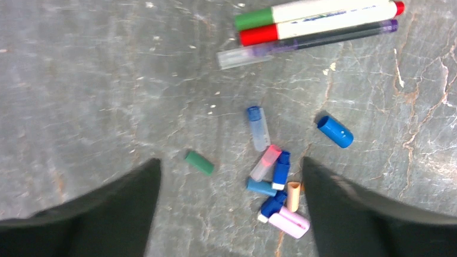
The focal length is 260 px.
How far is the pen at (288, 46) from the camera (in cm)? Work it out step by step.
Physical span ≈ 14.1 cm
Edges: (218, 61), (397, 24)
Apparent span = sqrt((397 - 218)^2 + (61 - 24)^2) = 183 px
Distance from the camera = focal length * physical span / apparent span = 260 * 14.1 / 183 = 20.0 cm
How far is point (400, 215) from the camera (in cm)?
6.8
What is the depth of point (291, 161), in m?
0.255
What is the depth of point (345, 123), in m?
0.235
